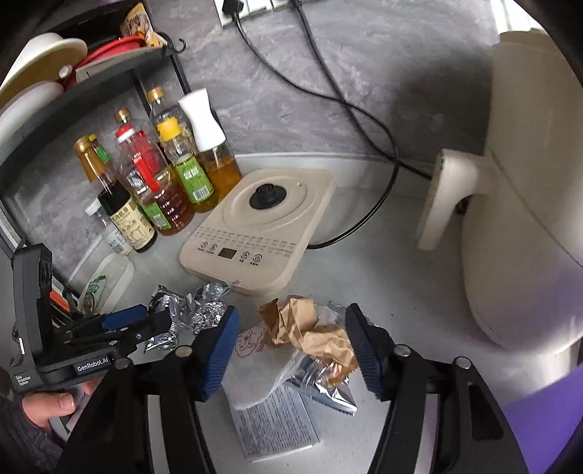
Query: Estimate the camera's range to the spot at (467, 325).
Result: 164 mm
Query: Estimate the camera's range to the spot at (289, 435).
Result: 128 mm
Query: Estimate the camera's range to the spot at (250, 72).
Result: 261 mm
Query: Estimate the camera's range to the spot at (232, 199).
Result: 345 mm
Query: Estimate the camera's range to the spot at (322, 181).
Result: 321 mm
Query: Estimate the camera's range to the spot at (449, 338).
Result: 162 mm
